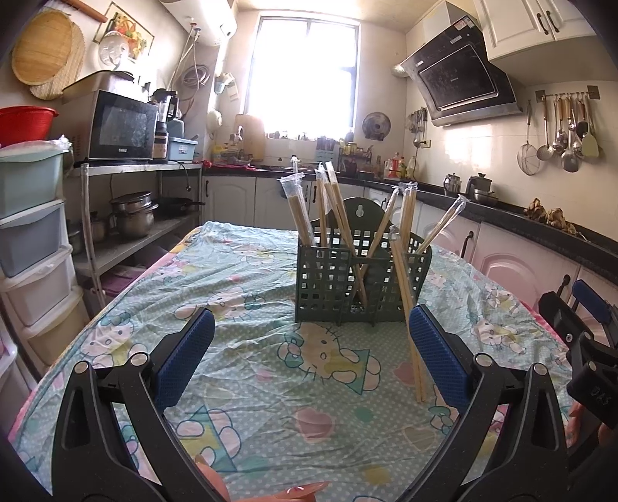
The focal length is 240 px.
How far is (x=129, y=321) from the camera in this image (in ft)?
0.78

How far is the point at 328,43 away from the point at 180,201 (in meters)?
2.27

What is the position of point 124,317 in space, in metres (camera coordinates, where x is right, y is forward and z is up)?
(-0.250, 0.241, -0.097)

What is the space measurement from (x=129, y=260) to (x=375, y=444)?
1329 millimetres

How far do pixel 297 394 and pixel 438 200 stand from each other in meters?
0.88

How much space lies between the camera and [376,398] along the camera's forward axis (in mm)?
187

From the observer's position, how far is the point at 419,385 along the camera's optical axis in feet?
0.62

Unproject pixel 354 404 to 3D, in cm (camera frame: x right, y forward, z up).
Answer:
(4.2, 18.0, -14.5)

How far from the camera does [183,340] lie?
78mm

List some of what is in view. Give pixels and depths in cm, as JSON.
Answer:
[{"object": "Hello Kitty cloth", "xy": [247, 371], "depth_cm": 21.0}, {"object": "dark green lattice utensil holder", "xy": [328, 282], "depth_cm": 29.1}, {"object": "microwave", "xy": [120, 128], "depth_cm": 61.1}]

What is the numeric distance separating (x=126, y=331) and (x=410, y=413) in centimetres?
33.1

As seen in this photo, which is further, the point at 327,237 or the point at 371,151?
the point at 371,151

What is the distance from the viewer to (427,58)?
1.07 m

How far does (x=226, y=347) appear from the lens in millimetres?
237

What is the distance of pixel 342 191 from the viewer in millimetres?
1766

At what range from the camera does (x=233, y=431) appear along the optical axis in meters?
0.14

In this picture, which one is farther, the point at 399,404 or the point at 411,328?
the point at 399,404

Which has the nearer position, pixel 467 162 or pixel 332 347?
pixel 332 347
